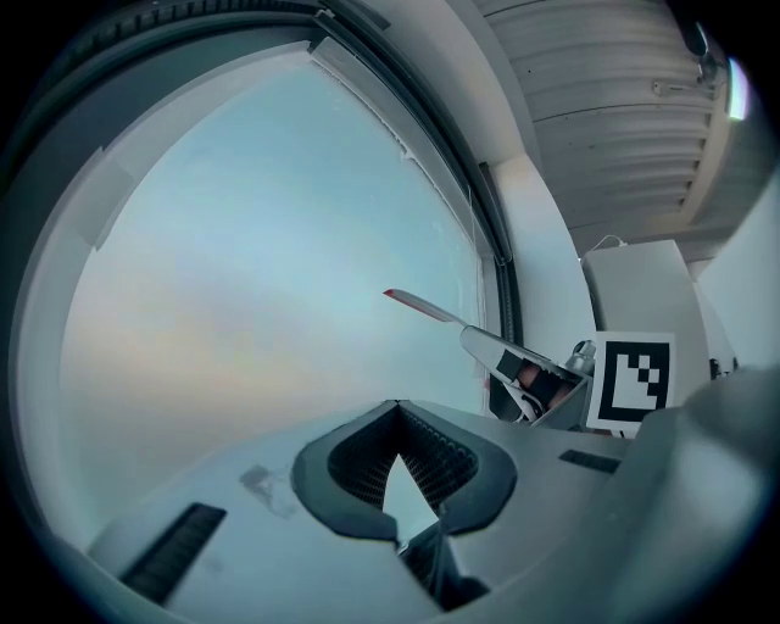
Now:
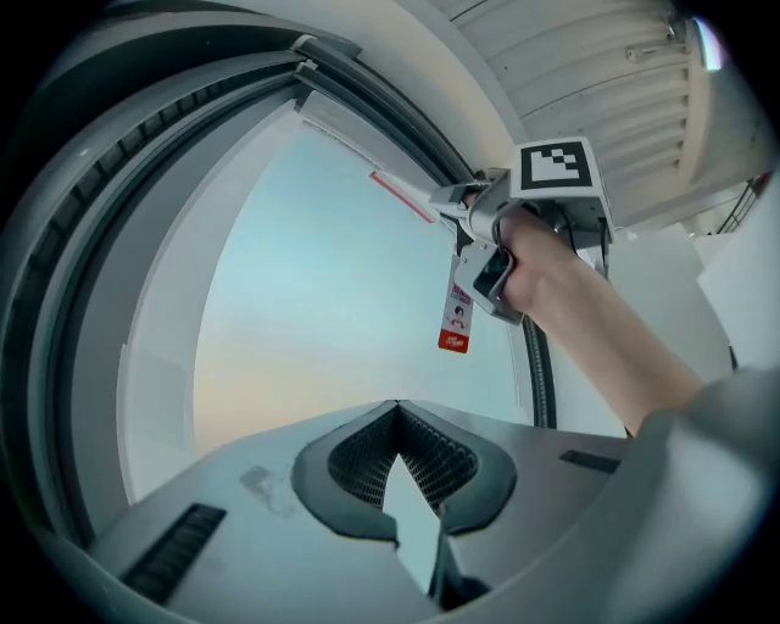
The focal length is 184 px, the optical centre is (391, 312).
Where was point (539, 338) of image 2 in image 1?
[515, 324]
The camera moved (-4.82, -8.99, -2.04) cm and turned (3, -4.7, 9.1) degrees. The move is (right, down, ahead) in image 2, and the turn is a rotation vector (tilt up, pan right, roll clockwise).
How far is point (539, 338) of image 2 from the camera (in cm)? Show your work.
Same point in image 1: (515, 324)
Lens distortion: too large to triangulate
Depth by eye ≈ 53.0 cm
